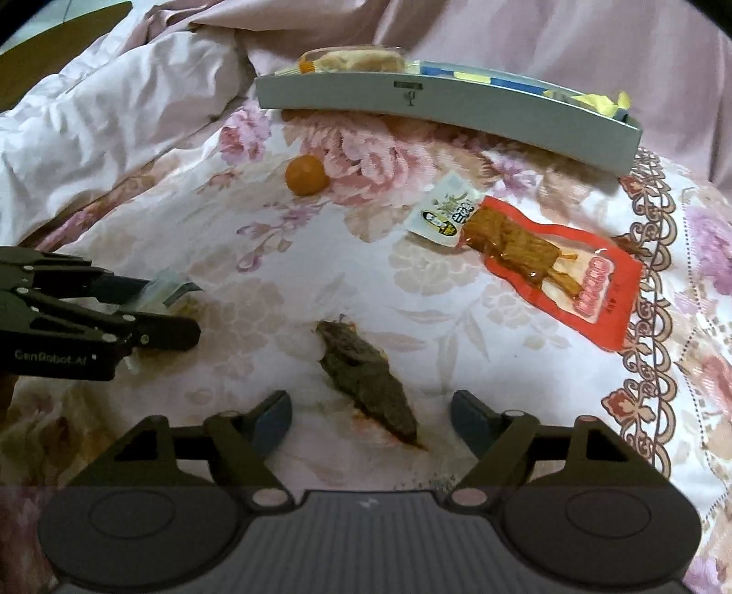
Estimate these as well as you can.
[request] Is it the case that pixel <529, 376> is closer to the camera than pixel <271, 198>? Return a boolean.
[reply] true
[request] Range to pixel <273, 462>? Answer in a sentence.
[reply] That's 0.134 m.
[request] Between pixel <158, 533> and pixel <492, 61>, which is further from where the shot was taken? Tell me briefly.
[reply] Pixel <492, 61>, by depth.
[request] Give the range difference of pixel <334, 247> relative to pixel <351, 330>. Tell me briefly.
[reply] 0.047 m, approximately.
[request] How far is pixel <271, 198> located from pixel <334, 247>? Tell me briefly.
[reply] Close to 0.104 m.
